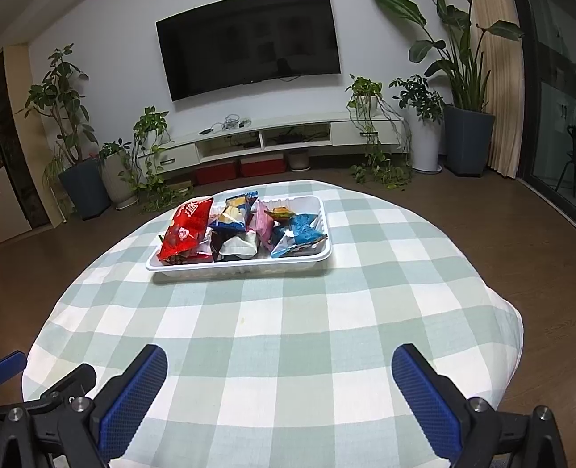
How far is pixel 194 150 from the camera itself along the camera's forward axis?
195.9cm

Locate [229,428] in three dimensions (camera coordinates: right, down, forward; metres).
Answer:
(-0.051, 0.169, 0.191)

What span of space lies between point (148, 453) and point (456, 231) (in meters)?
1.498

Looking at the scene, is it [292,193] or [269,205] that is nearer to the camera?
[269,205]

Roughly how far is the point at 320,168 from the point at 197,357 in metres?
2.015

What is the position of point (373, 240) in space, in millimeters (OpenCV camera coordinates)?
(136, 9, 418)

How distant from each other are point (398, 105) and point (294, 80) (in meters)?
0.831

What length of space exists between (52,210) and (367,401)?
328.9cm

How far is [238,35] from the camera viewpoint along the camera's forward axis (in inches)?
66.88

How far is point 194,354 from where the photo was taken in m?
0.271

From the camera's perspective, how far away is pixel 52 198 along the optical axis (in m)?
2.102

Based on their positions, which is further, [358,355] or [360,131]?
[360,131]

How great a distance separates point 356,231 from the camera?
0.447m

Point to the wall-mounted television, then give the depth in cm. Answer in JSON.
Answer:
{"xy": [248, 39], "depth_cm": 171.9}

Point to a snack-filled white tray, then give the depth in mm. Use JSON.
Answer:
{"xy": [232, 268], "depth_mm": 369}

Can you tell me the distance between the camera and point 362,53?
1770mm

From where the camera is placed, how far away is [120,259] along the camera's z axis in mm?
463

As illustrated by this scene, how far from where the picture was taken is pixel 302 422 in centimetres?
19.2

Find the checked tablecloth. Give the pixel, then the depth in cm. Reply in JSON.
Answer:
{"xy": [277, 342], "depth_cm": 27.8}
